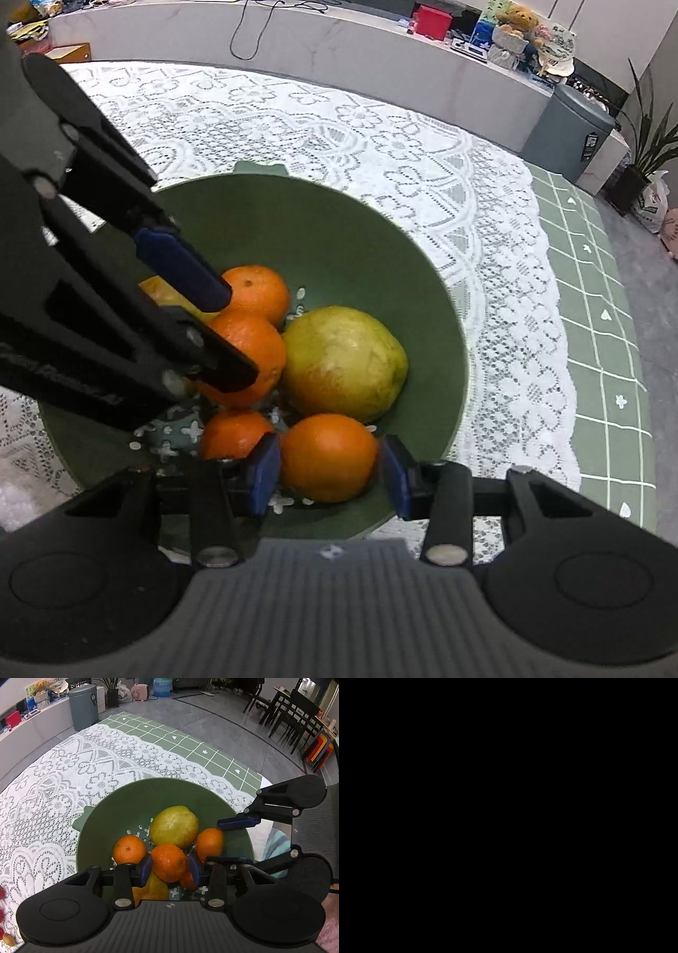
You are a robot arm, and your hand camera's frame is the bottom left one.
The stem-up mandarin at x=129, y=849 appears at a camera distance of 19.2 cm.
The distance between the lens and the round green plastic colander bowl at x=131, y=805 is 20.8 cm.
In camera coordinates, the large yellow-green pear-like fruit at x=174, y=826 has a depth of 19.6 cm.
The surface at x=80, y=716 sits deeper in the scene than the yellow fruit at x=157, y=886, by 79.6 cm.
